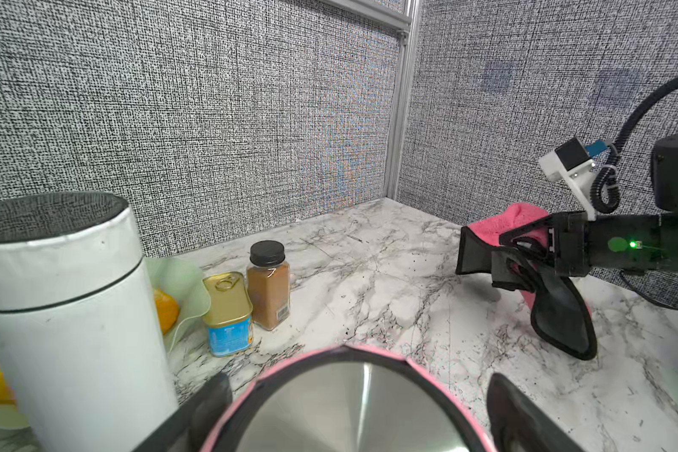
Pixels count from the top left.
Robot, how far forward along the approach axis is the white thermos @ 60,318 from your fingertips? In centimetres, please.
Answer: 3.3 centimetres.
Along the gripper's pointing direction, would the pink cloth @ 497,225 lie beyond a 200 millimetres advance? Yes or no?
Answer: Yes.
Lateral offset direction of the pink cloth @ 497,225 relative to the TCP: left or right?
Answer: Right.
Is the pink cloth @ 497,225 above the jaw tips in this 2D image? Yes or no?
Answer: Yes.
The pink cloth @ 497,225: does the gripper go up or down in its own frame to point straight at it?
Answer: Down.
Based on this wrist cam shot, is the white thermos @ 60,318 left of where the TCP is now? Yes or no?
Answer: Yes.
